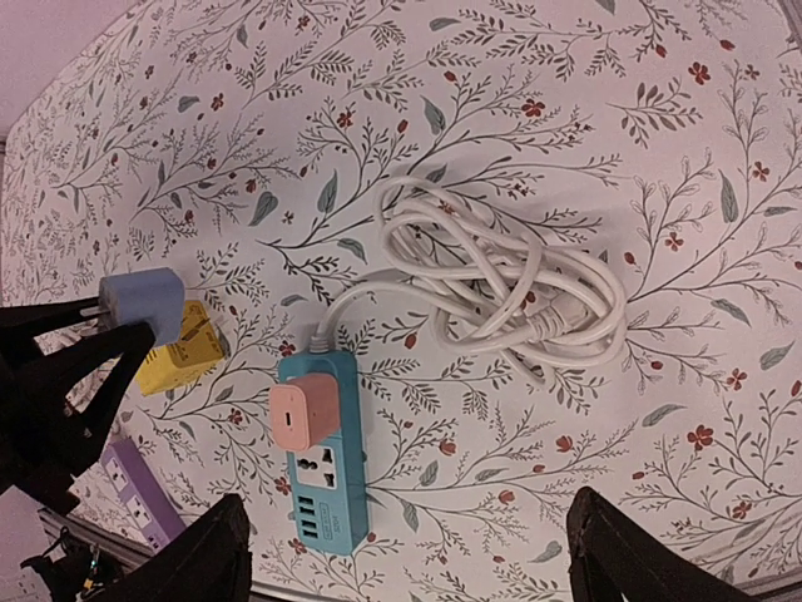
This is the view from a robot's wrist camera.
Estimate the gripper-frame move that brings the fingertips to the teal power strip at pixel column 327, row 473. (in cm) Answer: The hand-frame displacement from the fingertips to the teal power strip at pixel column 327, row 473 is 5.4cm left, 14.6cm down and 14.5cm forward.
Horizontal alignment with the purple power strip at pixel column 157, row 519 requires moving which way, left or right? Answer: Going by the photo, left.
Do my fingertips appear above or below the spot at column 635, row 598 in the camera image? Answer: In the camera image, the fingertips are above the spot at column 635, row 598.
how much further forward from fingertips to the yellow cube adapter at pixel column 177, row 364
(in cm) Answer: Close to 18.4cm.
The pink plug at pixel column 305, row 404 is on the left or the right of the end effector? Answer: The answer is left.
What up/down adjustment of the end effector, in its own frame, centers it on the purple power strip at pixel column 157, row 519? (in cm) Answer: The up/down move of the end effector in its own frame that lines it up with the purple power strip at pixel column 157, row 519 is 28.0cm down.
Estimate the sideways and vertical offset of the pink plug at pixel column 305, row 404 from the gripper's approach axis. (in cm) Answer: The alignment correction needed for the pink plug at pixel column 305, row 404 in gripper coordinates is 5.7cm left and 6.9cm down.
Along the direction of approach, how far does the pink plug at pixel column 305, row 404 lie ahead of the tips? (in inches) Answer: 5.1in ahead.
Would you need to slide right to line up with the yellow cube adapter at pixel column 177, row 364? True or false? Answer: False.
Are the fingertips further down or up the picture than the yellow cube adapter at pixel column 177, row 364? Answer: The fingertips are further down in the picture.
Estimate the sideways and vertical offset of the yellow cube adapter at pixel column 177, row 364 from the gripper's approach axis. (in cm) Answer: It's 17.3cm left and 8.1cm down in the gripper's frame.
